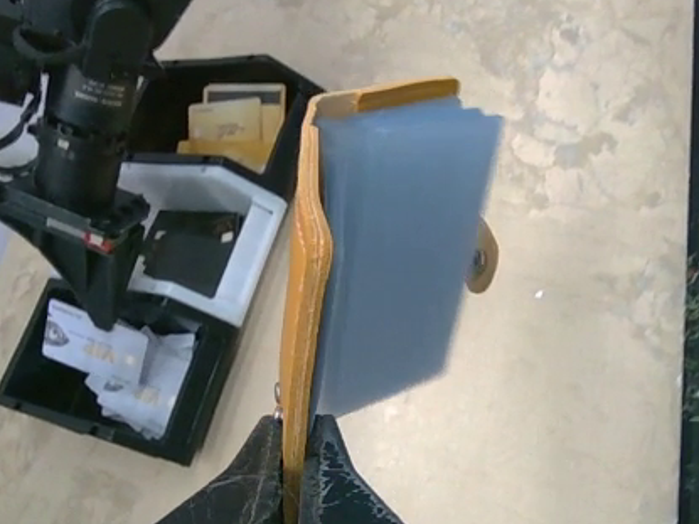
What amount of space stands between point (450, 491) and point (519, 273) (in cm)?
17.1

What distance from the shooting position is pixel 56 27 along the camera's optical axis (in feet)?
1.321

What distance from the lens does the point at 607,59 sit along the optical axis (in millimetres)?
568

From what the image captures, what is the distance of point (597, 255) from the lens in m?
0.488

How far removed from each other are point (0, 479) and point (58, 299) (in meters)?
0.187

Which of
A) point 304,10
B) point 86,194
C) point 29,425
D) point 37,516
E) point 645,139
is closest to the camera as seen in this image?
point 86,194

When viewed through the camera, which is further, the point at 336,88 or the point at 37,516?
the point at 336,88

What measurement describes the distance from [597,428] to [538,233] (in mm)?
158

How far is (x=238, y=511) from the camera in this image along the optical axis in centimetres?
8.7

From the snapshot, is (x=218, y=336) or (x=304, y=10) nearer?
(x=218, y=336)

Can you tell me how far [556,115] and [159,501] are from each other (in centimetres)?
46.0

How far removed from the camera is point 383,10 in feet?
2.294

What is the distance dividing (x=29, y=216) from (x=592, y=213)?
0.406 metres

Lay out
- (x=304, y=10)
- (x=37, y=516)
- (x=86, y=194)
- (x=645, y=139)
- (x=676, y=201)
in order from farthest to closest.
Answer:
(x=304, y=10) → (x=37, y=516) → (x=645, y=139) → (x=676, y=201) → (x=86, y=194)

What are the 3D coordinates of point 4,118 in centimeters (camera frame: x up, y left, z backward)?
(16.4, 39.8, -76.1)

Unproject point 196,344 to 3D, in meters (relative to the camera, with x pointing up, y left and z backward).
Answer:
(-0.072, 0.133, -0.564)

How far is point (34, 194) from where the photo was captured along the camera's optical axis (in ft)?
1.444

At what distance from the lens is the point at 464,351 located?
1.604 feet

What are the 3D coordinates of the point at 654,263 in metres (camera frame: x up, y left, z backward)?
(-0.002, -0.217, -0.470)

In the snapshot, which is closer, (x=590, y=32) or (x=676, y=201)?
(x=676, y=201)

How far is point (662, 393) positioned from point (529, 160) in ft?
0.708

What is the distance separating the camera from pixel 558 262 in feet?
1.629

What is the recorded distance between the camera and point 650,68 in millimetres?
548
